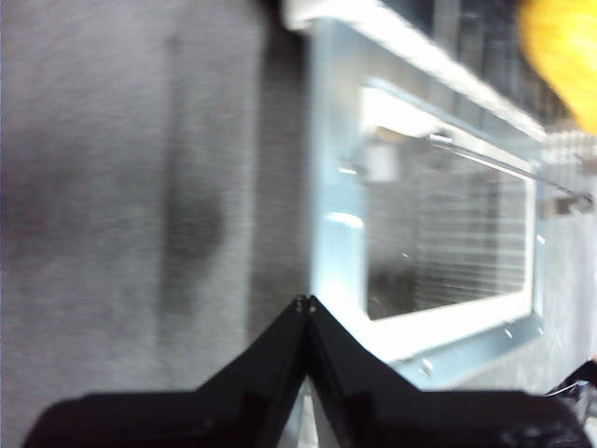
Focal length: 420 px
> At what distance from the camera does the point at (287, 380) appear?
89 millimetres
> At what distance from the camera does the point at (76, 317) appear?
139 millimetres
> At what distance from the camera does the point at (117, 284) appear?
148 millimetres
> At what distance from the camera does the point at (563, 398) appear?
590 millimetres
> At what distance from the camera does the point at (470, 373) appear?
245 millimetres
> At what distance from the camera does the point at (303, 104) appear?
212 millimetres
